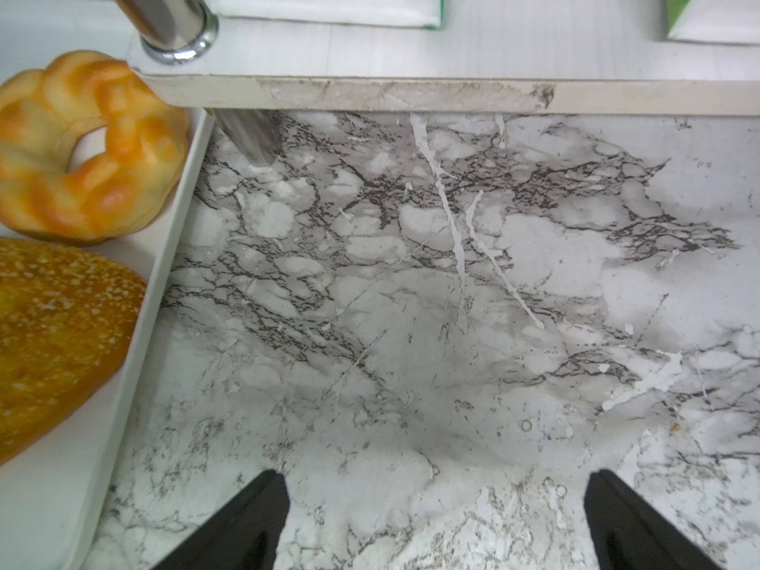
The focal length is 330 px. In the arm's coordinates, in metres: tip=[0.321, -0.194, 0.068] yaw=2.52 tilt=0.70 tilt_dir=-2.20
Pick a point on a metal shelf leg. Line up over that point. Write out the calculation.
Metal shelf leg: pixel (173, 25)
Where the gripper would land: (428, 445)
Offset right in the picture: about -0.093 m
Offset up in the picture: about 0.147 m
Picture right, in the arm's axes = (cos(yaw), sin(yaw)) = (cos(2.52), sin(2.52)) = (-0.813, 0.582)
Picture up, in the arm's axes = (-sin(yaw), cos(yaw)) = (-0.582, -0.813)
Move = offset right * picture right + offset up * picture up = -0.093 * (-0.813, 0.582) + 0.147 * (-0.582, -0.813) = (-0.010, -0.174) m
Goal = tip + move = (0.321, -0.194) + (-0.010, -0.174) = (0.311, -0.368) m
Distance to move = sqrt((-0.010)^2 + (-0.174)^2) = 0.174 m
Lined up before moving (within 0.02 m)? 0.174 >= 0.02, so no
